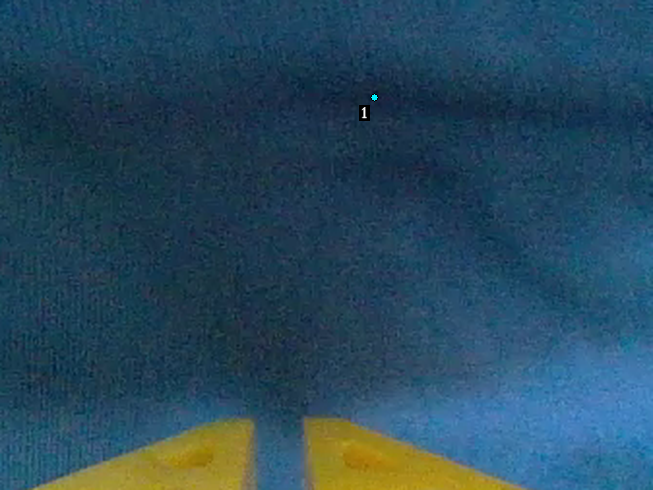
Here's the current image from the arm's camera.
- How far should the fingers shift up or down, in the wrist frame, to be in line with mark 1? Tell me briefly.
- 35 mm up.
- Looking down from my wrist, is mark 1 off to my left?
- no
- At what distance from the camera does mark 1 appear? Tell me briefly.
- Roughly 109 mm from the viewpoint.
